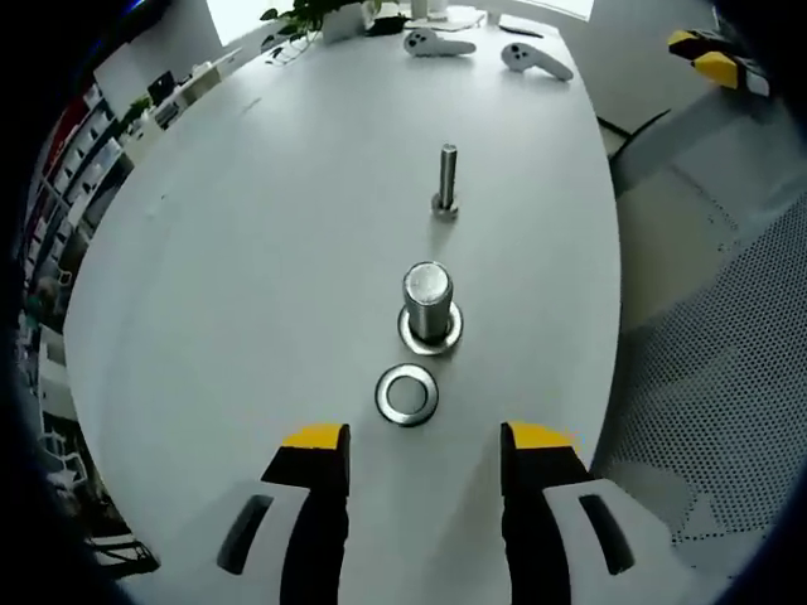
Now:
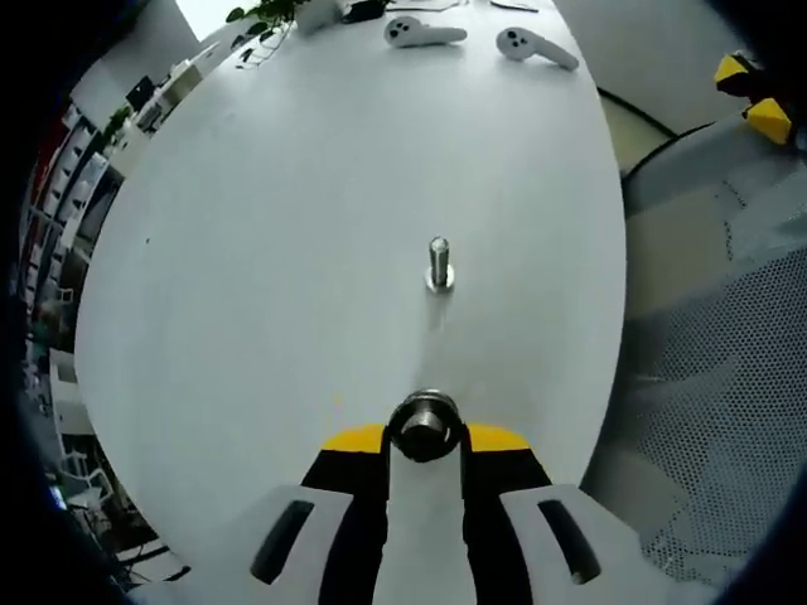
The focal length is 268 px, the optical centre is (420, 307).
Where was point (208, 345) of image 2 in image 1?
[207, 284]
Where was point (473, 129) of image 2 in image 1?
[478, 122]
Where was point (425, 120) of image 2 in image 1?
[437, 114]
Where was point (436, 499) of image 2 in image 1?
[435, 453]
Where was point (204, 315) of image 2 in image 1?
[209, 257]
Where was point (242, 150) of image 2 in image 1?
[269, 130]
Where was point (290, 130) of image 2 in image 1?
[316, 116]
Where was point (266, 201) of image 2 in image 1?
[289, 164]
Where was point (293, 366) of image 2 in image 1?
[291, 295]
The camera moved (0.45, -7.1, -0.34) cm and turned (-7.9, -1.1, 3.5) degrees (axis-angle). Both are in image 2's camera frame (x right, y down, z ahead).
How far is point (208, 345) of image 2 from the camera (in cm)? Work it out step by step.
Match in image 1: (207, 284)
Lens distortion: too large to triangulate
Depth: about 19.0 cm
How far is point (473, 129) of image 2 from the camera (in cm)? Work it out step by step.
Match in image 1: (478, 122)
Lens distortion: too large to triangulate
Depth: about 21.8 cm
